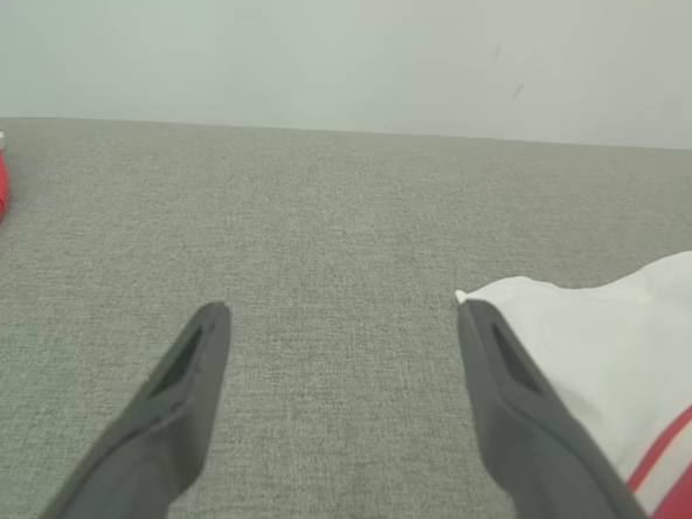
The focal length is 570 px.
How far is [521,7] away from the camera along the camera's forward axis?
60.2 cm

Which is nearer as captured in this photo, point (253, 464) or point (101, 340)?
point (253, 464)

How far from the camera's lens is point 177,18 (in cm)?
57.9

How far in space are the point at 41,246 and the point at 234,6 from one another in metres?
0.39

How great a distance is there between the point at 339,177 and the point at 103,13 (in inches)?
14.32

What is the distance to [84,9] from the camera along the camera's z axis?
56.6 centimetres

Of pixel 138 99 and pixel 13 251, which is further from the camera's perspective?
pixel 138 99

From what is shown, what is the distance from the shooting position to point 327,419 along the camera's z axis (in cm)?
20.3

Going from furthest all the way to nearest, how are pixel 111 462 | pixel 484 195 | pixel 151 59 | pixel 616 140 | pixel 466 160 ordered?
1. pixel 616 140
2. pixel 151 59
3. pixel 466 160
4. pixel 484 195
5. pixel 111 462

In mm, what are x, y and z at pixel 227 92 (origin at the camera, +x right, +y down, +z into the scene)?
(-127, -178, 618)

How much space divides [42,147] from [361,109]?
350 mm

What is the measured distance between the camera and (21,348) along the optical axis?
21.9 cm

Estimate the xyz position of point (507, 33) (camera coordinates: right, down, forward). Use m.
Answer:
(0.171, -0.238, 0.614)

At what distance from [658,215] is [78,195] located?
34.9cm

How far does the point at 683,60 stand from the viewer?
2.095 ft

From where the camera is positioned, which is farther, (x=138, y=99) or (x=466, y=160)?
(x=138, y=99)

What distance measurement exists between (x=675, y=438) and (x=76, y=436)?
198 millimetres

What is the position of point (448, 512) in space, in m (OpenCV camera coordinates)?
(0.033, 0.082, 0.178)

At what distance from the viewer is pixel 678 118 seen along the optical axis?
0.67 m

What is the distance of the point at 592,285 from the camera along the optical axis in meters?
0.28

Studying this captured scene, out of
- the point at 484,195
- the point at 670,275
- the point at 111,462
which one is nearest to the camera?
the point at 111,462

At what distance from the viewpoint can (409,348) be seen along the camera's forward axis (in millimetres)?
233

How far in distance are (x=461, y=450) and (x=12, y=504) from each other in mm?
149
